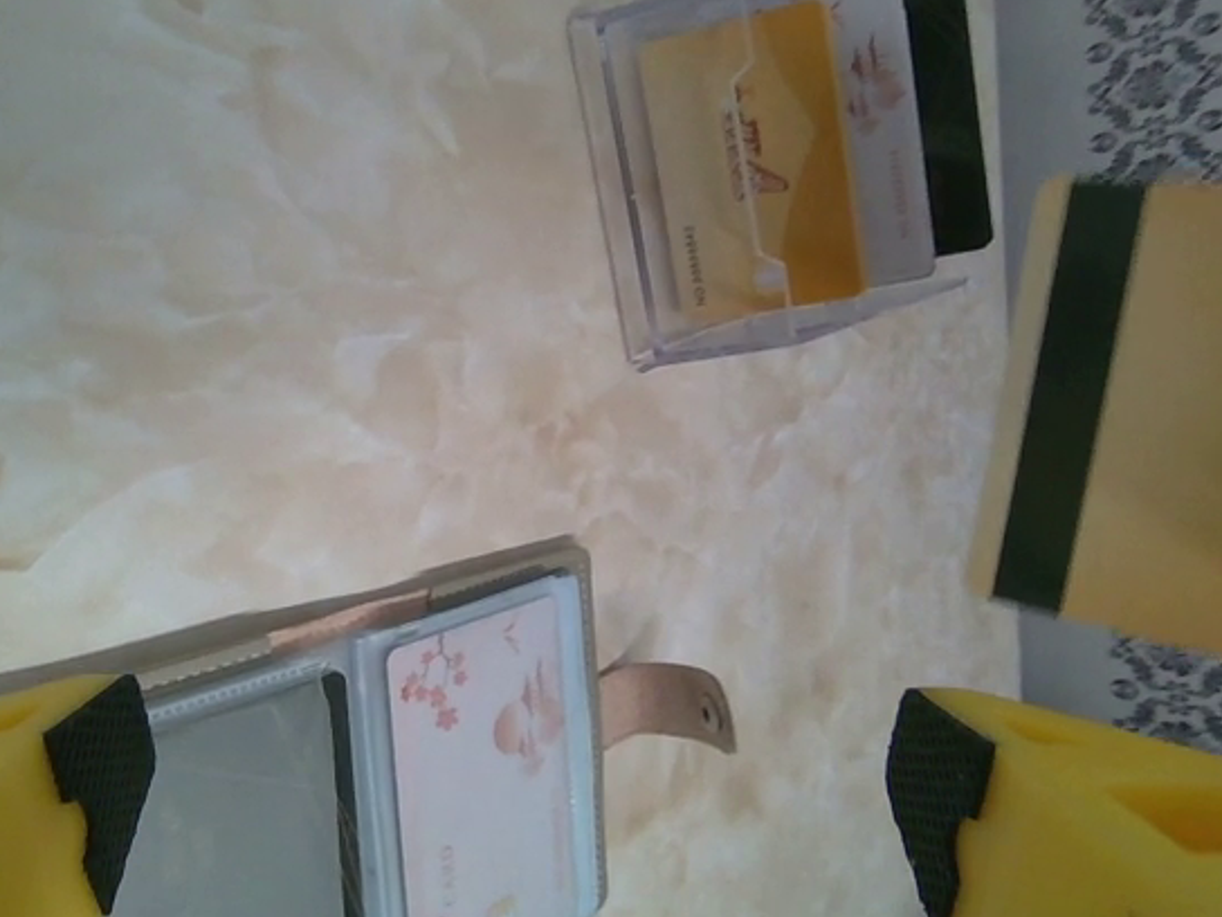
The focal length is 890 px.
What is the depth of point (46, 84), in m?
0.15
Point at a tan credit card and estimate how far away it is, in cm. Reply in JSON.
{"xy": [1126, 419], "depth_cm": 16.5}
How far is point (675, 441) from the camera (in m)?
0.29
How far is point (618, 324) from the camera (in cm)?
26.8
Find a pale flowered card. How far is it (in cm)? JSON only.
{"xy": [481, 745], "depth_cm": 21.0}
